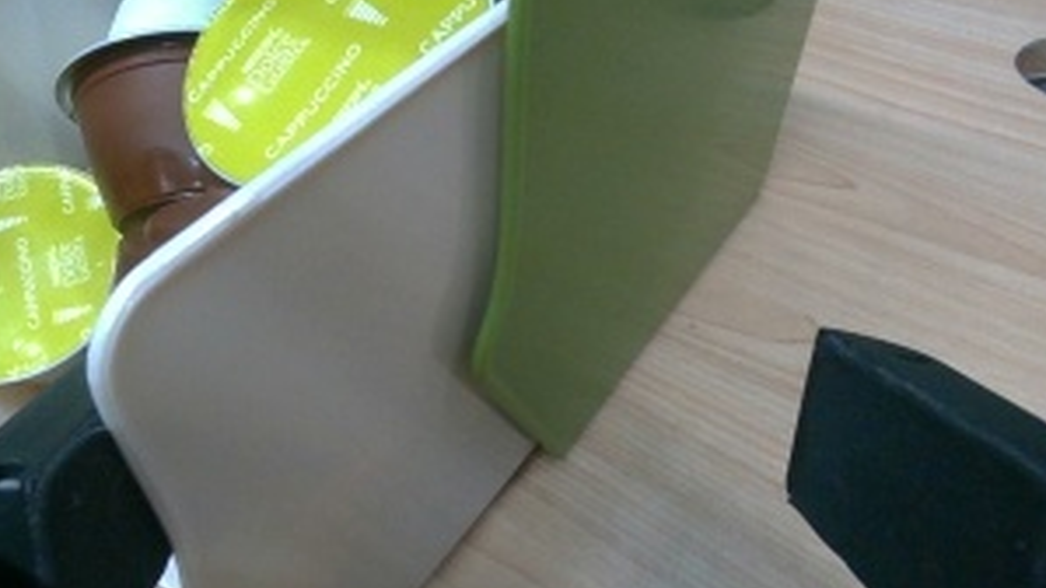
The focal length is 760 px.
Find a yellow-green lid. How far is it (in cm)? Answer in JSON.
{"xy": [5, 267], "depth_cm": 16.7}
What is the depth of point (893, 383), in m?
0.078
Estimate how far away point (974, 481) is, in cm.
6.9
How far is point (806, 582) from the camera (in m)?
0.156
